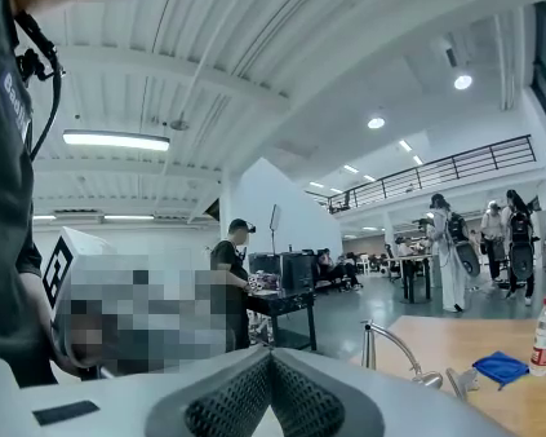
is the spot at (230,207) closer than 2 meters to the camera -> Nope.
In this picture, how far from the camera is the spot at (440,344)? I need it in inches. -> 21.0 inches.
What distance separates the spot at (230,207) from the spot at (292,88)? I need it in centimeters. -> 190.9 centimeters.
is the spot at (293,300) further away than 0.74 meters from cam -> Yep.
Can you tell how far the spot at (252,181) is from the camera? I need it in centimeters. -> 355.4 centimeters.
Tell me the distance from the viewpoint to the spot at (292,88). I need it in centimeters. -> 194.7 centimeters.
